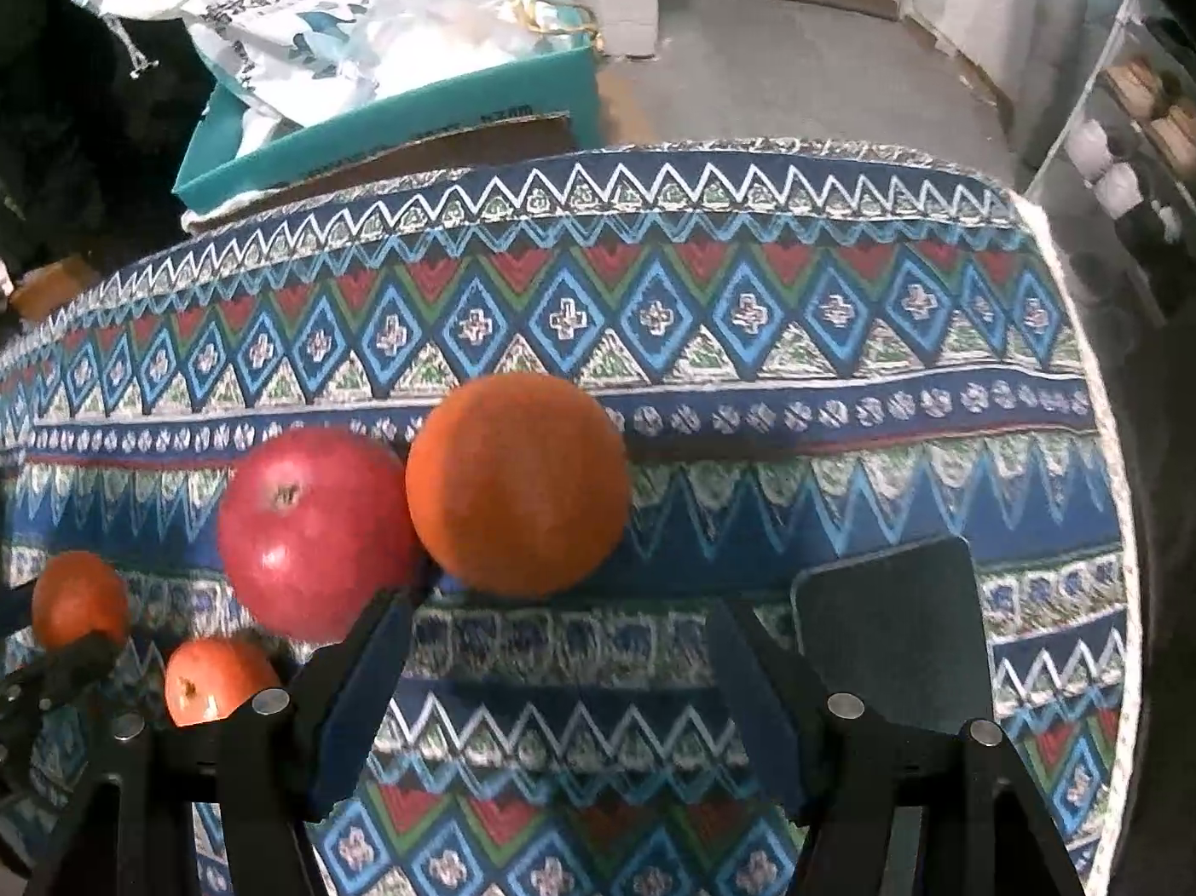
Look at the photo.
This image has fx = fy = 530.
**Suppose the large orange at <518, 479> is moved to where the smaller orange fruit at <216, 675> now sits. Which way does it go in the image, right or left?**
left

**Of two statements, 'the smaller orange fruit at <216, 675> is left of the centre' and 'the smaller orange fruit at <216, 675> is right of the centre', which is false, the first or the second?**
the second

